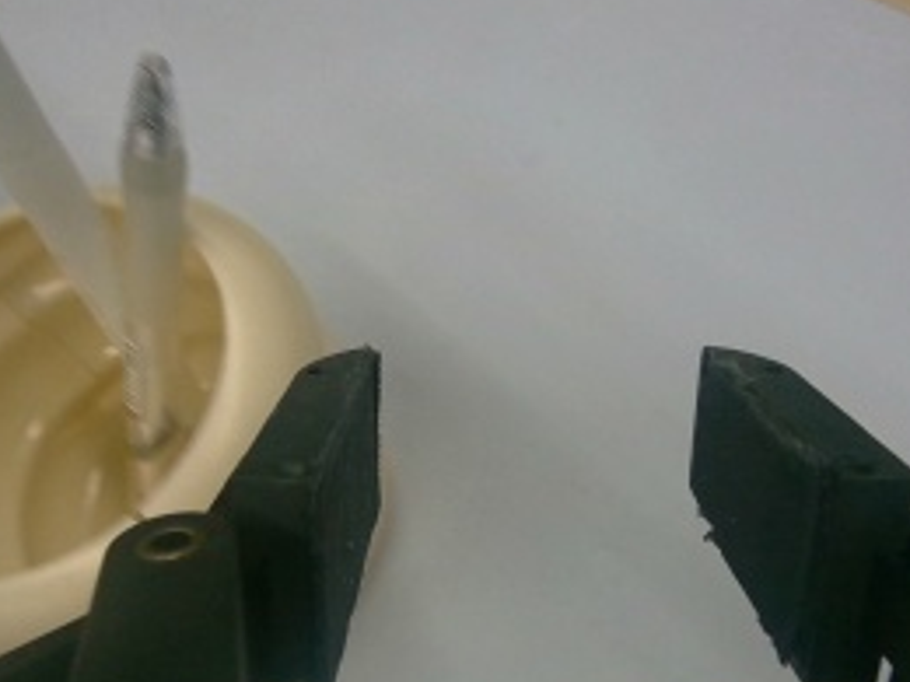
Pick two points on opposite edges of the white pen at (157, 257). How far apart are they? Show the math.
Actual size: about 1.1 cm
Edges: (124, 257), (180, 257)
Size in the image = 180 - 124 = 56 px
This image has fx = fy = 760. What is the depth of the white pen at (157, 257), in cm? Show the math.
Distance = focal length * actual size / size in the image = 760 * 1.1 / 56 = 14.9 cm
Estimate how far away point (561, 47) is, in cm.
29.4
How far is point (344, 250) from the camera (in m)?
0.26
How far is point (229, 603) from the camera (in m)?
0.06
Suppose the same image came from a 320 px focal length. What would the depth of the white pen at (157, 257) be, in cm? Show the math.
Distance = focal length * actual size / size in the image = 320 * 1.1 / 56 = 6.3 cm
